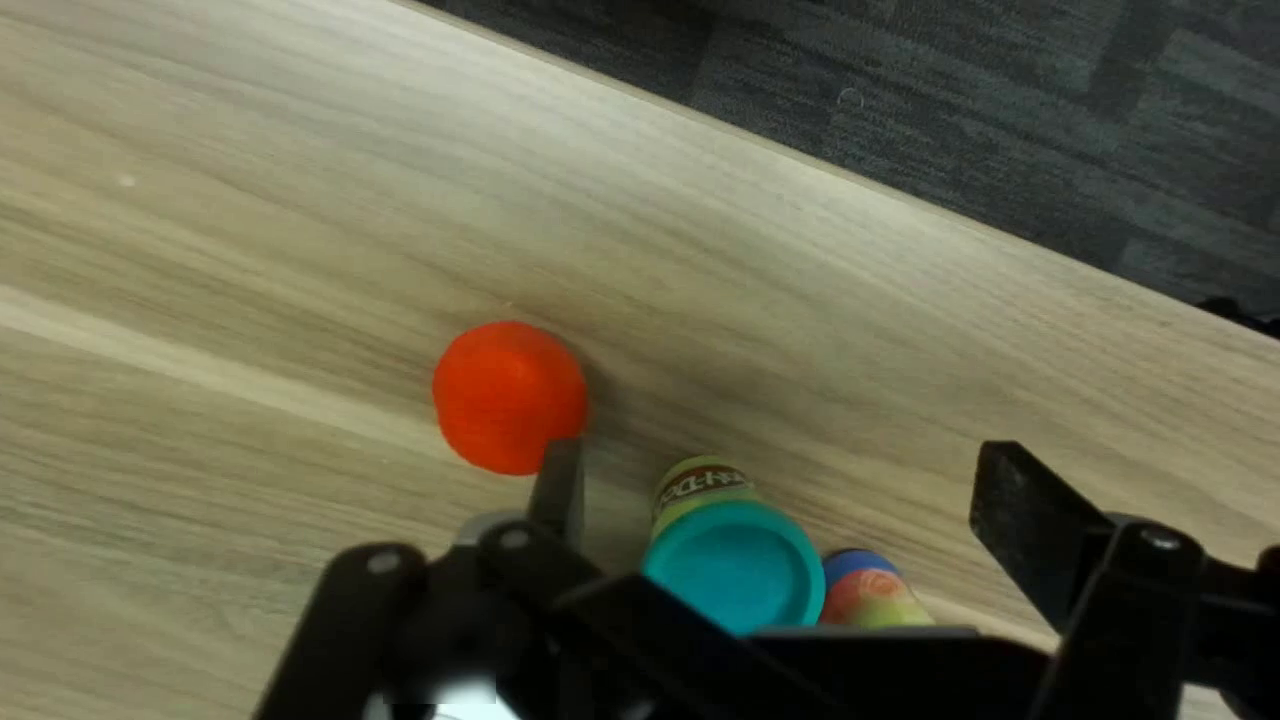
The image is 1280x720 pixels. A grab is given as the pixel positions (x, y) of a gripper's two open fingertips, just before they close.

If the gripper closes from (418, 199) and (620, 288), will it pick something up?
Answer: No

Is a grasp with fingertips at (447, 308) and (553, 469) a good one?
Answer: Yes

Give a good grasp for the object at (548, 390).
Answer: [[409, 343], [615, 425]]

